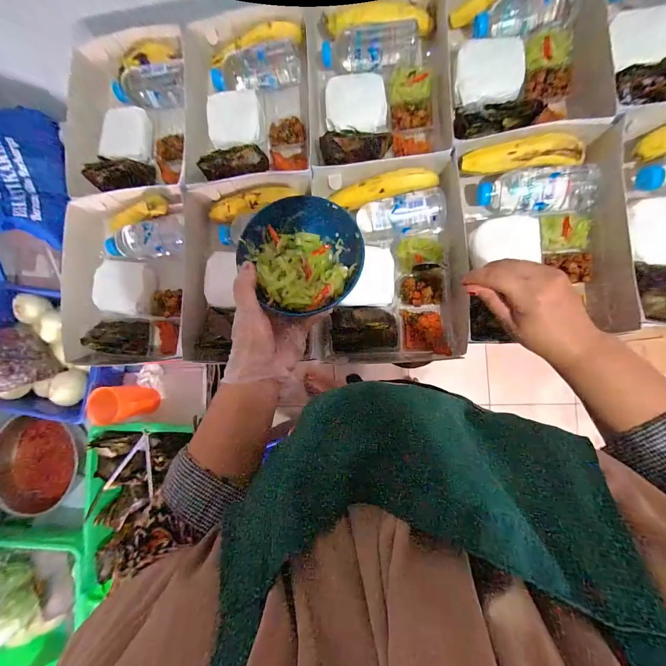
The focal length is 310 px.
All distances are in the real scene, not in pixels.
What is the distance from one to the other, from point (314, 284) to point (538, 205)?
0.344 metres

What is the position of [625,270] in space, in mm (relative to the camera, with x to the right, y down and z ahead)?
(374, -80, 401)

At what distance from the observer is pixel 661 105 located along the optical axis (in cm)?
40.7

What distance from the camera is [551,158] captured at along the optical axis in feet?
1.391

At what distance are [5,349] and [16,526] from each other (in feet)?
1.647

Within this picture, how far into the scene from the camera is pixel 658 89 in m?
0.414

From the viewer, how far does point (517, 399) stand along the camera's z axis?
1129mm

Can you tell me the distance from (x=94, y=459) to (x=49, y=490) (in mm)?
376

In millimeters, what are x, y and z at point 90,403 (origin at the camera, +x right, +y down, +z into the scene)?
(-545, 158, 704)

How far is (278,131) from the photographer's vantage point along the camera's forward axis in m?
0.522

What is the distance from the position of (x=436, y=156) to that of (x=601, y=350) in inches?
12.76

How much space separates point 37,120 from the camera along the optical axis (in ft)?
2.191

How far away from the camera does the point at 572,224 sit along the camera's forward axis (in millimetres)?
447

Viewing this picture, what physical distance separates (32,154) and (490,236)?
0.921m

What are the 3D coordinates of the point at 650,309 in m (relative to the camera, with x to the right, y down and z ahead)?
(0.415, -0.031, 0.409)

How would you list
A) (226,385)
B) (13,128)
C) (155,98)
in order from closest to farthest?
(226,385), (155,98), (13,128)

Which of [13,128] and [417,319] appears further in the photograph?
[13,128]

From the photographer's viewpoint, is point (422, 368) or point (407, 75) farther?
point (422, 368)

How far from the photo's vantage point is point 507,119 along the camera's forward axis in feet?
1.404

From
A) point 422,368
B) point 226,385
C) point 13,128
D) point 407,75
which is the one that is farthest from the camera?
point 422,368

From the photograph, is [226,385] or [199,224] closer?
[226,385]

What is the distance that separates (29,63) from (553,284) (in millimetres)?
1640

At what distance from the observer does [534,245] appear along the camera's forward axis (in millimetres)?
444
